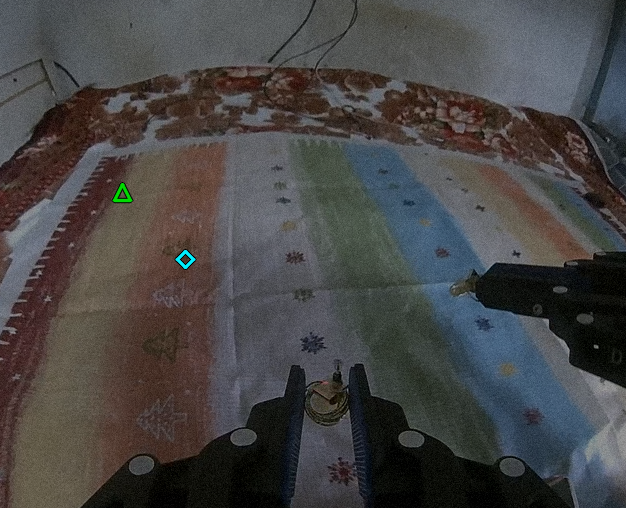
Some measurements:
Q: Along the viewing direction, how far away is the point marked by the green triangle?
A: Approx. 46.8 cm.
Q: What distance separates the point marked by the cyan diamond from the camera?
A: Approx. 35.8 cm.
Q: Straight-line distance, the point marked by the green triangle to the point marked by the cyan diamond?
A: Approx. 22.7 cm.
